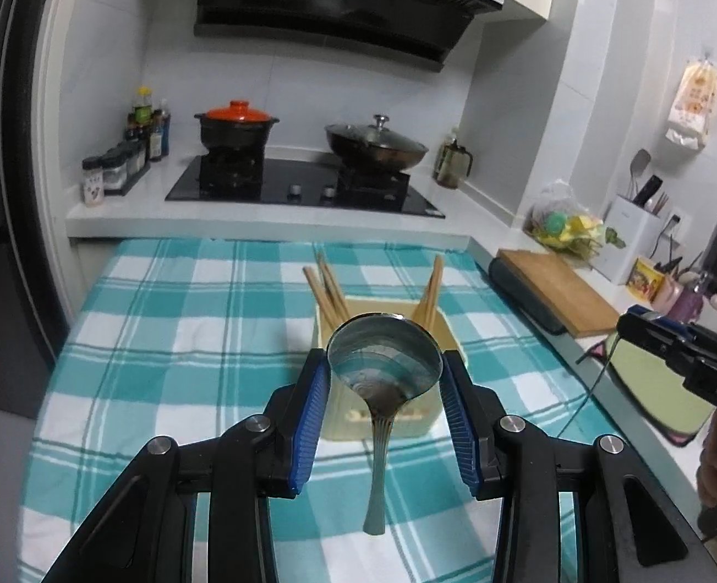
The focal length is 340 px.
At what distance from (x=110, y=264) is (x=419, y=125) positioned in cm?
117.1

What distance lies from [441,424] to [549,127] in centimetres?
90.4

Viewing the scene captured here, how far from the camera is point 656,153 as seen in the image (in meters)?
0.716

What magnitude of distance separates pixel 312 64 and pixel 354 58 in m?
0.155

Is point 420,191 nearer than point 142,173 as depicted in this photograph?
No

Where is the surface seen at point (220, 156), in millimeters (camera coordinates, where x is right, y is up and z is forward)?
(-389, 367, 839)

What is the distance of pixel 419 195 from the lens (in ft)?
3.450

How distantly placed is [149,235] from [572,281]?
3.218 ft

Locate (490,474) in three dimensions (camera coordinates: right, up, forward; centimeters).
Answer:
(2.8, -4.0, 6.3)

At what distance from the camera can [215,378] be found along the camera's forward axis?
1.370 feet

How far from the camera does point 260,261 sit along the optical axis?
2.187 ft

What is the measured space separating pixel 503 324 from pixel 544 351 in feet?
0.341

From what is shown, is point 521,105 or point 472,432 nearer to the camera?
point 472,432

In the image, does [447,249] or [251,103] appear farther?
[251,103]

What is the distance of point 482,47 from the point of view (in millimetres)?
1038

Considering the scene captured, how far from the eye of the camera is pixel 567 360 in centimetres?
55.1

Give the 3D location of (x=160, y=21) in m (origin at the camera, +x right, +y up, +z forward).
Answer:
(-0.708, 0.898, 0.733)

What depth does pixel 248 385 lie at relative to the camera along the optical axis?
0.424 meters

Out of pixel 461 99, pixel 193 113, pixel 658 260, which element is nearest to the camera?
pixel 658 260

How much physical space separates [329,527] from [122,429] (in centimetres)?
26.4

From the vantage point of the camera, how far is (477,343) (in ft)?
1.906

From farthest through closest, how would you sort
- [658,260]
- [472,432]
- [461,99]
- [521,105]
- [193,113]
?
[461,99] > [193,113] > [521,105] > [658,260] > [472,432]

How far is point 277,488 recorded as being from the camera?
0.065 metres
